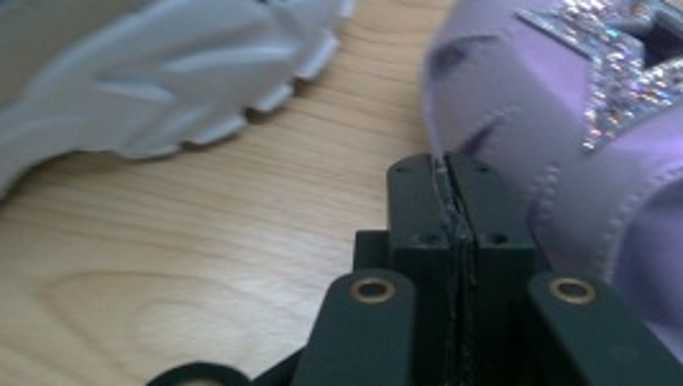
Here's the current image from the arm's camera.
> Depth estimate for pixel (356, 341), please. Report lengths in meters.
Approx. 0.063 meters
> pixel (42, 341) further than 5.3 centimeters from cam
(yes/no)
Yes
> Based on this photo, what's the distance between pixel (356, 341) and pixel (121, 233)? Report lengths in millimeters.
Approx. 81 millimeters
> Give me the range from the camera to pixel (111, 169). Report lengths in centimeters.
Approx. 13.5 centimeters
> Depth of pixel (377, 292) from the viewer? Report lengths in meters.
Approx. 0.074 meters
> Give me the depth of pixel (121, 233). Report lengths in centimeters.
Approx. 12.7 centimeters
